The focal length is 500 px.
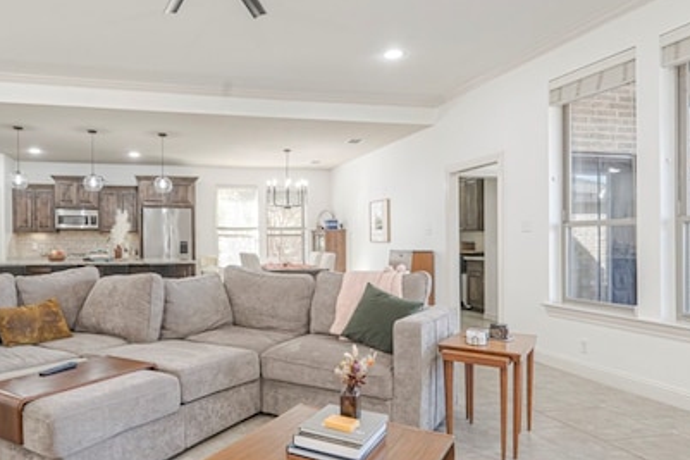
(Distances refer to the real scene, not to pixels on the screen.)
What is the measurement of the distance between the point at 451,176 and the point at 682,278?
289cm

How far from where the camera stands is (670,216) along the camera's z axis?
3.91 metres

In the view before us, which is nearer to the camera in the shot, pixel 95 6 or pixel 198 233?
pixel 95 6

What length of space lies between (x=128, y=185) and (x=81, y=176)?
0.86 metres

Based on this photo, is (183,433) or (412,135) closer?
(183,433)

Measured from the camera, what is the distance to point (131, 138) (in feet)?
22.6

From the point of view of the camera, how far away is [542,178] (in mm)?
4915

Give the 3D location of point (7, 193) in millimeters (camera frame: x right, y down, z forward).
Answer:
(-6095, -652, 8144)

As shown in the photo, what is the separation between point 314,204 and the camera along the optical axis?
1043 centimetres

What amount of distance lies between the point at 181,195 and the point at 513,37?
6.45m

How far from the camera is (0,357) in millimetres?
2634

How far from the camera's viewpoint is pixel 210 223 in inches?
382

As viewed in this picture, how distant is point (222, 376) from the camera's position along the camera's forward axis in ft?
9.28

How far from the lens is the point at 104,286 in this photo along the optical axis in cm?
344

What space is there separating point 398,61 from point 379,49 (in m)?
0.41

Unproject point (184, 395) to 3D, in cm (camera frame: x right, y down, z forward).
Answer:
(-87, 89, 257)

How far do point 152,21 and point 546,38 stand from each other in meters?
3.41

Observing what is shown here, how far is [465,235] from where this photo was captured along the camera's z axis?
8.55m

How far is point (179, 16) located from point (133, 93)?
6.21 feet

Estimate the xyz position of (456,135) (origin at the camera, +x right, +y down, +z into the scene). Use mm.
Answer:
(1299, -1146, 6213)

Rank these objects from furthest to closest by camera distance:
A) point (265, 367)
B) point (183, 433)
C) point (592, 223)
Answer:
point (592, 223)
point (265, 367)
point (183, 433)

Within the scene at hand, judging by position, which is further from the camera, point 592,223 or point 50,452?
point 592,223

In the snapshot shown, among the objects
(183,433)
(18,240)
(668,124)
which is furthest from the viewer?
(18,240)
